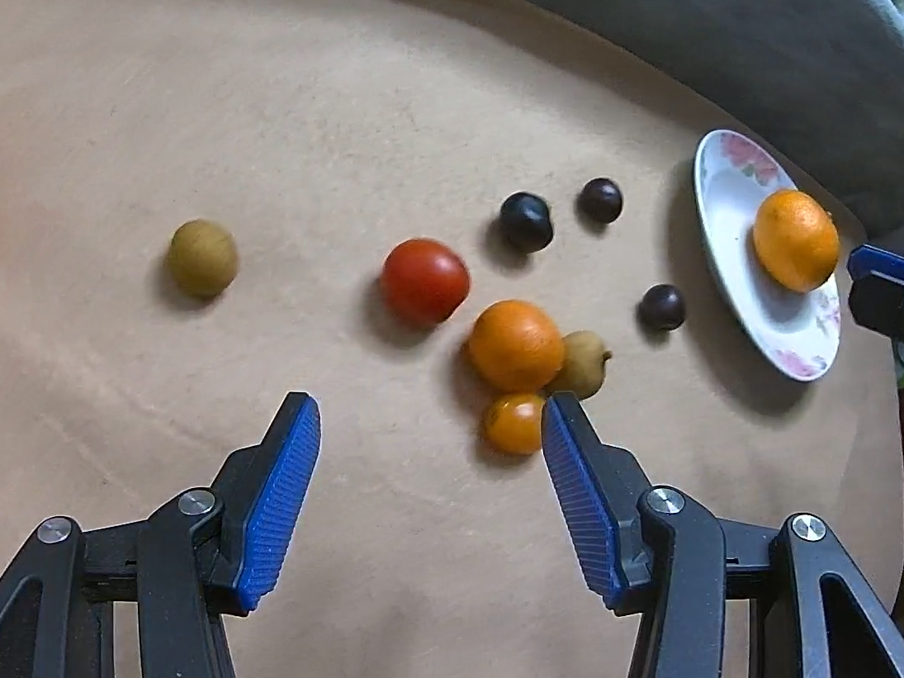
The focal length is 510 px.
Q1. To centre the tan fleece cloth located at 158,56 in a zoomed-in view, which direction should the image itself be dragged, left or right?
A1. right

Q2. The arm sets a ruler down so it separates the brown-green round fruit located at 200,258 from the big orange located at 796,239. Which side of the ruler is the big orange located at 796,239 on in the image, right or left?
A2. right

Q3. If every pixel's y is replaced by the image height minus y, which side of the big orange located at 796,239 does the brown-green round fruit located at 200,258 land on, right or left?
A3. left

Q4. Moving sideways at a steady speed, the tan fleece cloth located at 158,56 would exit the picture slowest by heading which way, left or right?
A4. right

